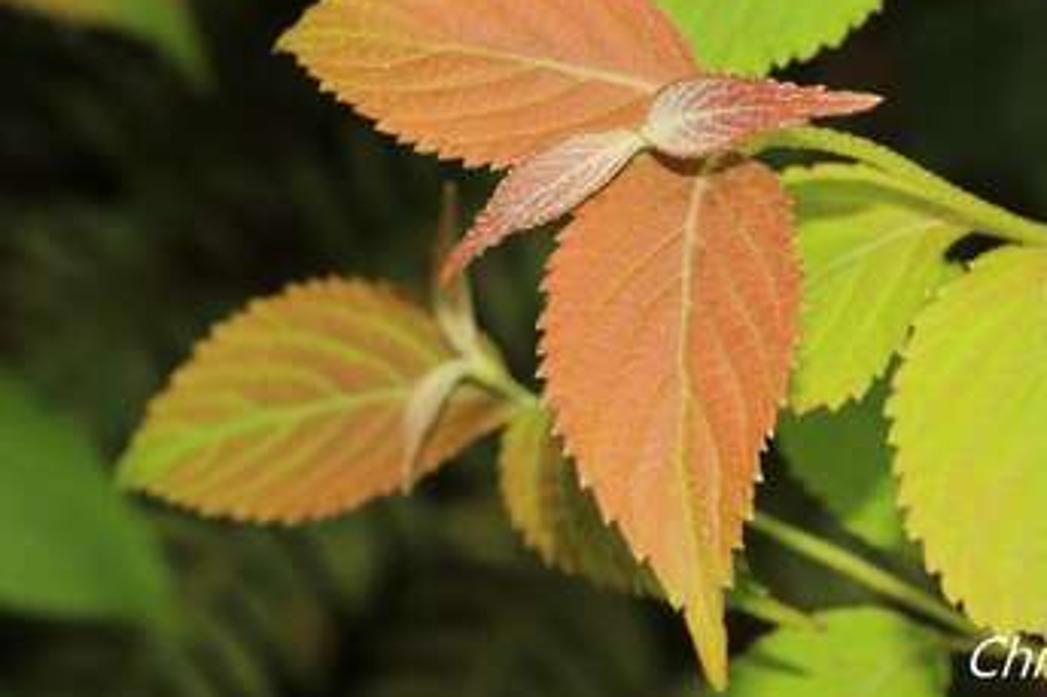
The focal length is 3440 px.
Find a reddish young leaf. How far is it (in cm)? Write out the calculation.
Location: (677, 366)
Edges: (677, 171), (713, 683)
Span in pixels = √((713 − 677)² + (683 − 171)²) = 513 px
Actual span ≈ 5.4 cm
Distance = focal length × actual span / span in pixels = 3440 × 5.4 / 513 = 36.2 cm
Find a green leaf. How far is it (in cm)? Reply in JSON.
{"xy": [1045, 436], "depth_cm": 38.4}
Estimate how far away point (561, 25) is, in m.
0.382
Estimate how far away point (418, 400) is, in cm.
46.9
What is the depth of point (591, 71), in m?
0.380
